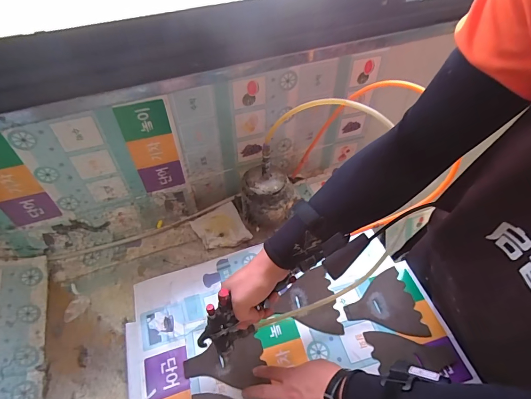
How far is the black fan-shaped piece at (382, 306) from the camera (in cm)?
60.6
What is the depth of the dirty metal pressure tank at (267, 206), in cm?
69.4
